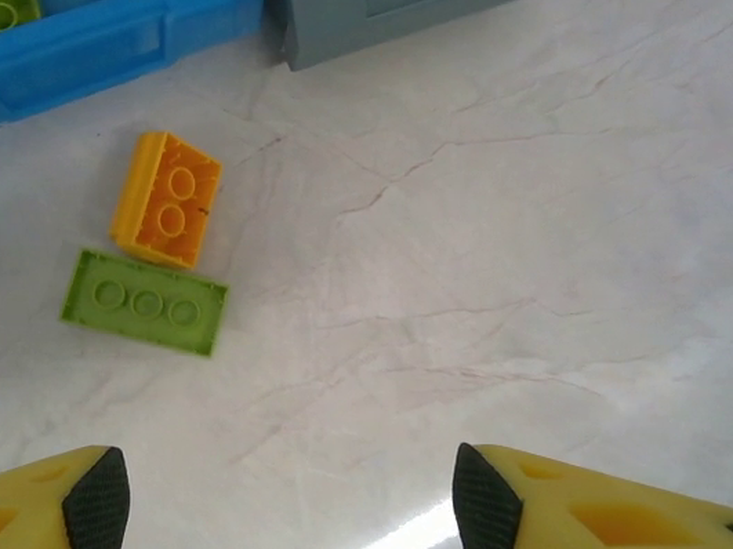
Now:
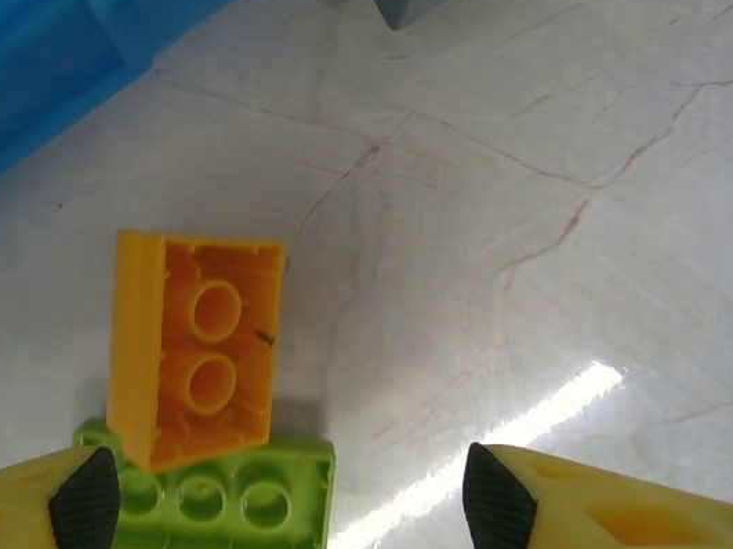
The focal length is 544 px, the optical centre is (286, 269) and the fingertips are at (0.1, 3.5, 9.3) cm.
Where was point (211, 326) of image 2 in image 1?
[178, 190]
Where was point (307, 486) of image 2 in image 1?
[210, 307]
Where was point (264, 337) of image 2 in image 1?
[203, 210]
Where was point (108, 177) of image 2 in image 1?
[129, 126]
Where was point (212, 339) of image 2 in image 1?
[177, 197]
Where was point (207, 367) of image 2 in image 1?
[171, 210]
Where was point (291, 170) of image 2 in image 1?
[232, 140]
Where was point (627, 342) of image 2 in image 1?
[402, 265]
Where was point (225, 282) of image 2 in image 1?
[189, 171]
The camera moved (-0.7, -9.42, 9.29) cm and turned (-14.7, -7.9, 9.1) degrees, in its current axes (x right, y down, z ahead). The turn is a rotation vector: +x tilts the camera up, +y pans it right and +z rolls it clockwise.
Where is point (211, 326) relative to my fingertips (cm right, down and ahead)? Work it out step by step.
Match in image 1: (178, 190)
Lens distortion: small
Corrected for the turn = (178, 190) rotated by (14.7, 7.9, -9.1) degrees = (227, 56)
Disparity in y = 56 - 326 = -270 px
Pixels from centre = 56 - 269 = -213 px
Depth = (focal length * move down - pixels from centre * move ahead) / disparity = (544 * (-9.42) - (-213) * 9.29) / (-270) = (-5124.48 - (-1978.77)) / (-270) = -3145.71 / (-270) = 11.7 cm
Right of the camera = (x - centre x) * depth / focal length = (211 - 286) * 11.7 / 544 = -1.6 cm
Down from the camera = (y - centre y) * depth / focal length = (326 - 269) * 11.7 / 544 = 1.2 cm
Offset = (right, down, depth) - fingertips = (-1.6, 1.2, 11.7) - (0.1, 3.5, 9.3) = (-1.7, -2.3, 2.4) cm
Would closing now pinch that exact spot? no
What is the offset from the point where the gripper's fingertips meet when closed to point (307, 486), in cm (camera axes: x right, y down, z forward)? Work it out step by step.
Match in image 1: (210, 307)
Lens distortion: small
Corrected for the turn = (210, 307) rotated by (14.7, 7.9, -9.1) degrees = (281, 173)
Disparity in y = 173 - 486 = -313 px
Pixels from centre = 173 - 269 = -96 px
Depth = (focal length * move down - pixels from centre * move ahead) / disparity = (544 * (-9.42) - (-96) * 9.29) / (-313) = (-5124.48 - (-891.84)) / (-313) = -4232.64 / (-313) = 13.5 cm
Right of the camera = (x - centre x) * depth / focal length = (307 - 286) * 13.5 / 544 = 0.5 cm
Down from the camera = (y - centre y) * depth / focal length = (486 - 269) * 13.5 / 544 = 5.4 cm
Offset = (right, down, depth) - fingertips = (0.5, 5.4, 13.5) - (0.1, 3.5, 9.3) = (0.4, 1.9, 4.2) cm
Would closing now pinch that exact spot? no
